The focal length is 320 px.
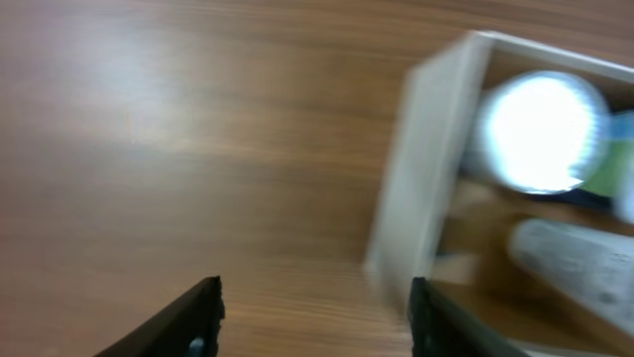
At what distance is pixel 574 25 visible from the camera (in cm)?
28.7

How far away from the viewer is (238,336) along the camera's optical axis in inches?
11.56

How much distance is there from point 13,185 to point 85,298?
0.366 ft

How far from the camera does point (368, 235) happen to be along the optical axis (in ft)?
0.962

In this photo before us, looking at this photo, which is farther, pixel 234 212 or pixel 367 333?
pixel 367 333

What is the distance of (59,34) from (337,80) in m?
0.227

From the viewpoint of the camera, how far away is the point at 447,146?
7.41 inches

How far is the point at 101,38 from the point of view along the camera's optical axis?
25.8 cm

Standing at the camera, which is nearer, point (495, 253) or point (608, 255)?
point (608, 255)

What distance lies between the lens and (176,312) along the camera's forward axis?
7.0 centimetres

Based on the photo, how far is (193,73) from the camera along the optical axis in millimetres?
266

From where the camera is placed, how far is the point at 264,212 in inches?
11.17

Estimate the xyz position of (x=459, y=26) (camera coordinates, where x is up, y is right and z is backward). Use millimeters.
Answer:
(134, 123, -280)

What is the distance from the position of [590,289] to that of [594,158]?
0.280 ft

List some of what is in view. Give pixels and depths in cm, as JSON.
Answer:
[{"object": "container", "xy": [426, 188], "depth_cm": 20.6}, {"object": "jar", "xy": [540, 129], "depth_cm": 20.6}]

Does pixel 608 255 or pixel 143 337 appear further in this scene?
pixel 608 255

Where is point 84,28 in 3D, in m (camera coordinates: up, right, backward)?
(0.122, -0.188, -0.256)

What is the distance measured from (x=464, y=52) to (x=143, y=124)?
0.247 metres
